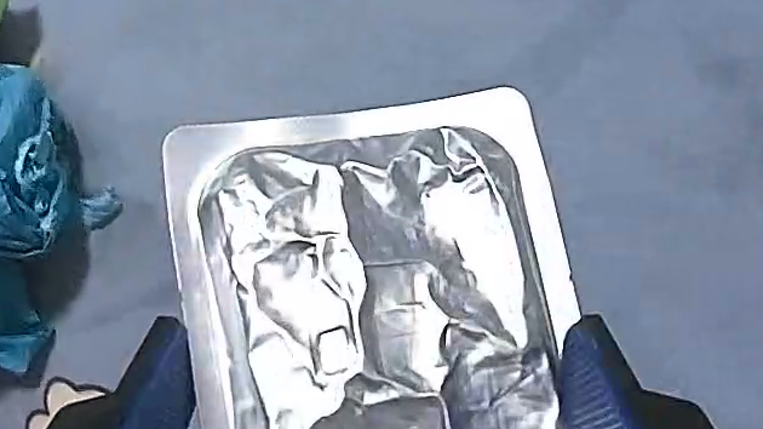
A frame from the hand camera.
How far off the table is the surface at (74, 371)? 0 mm
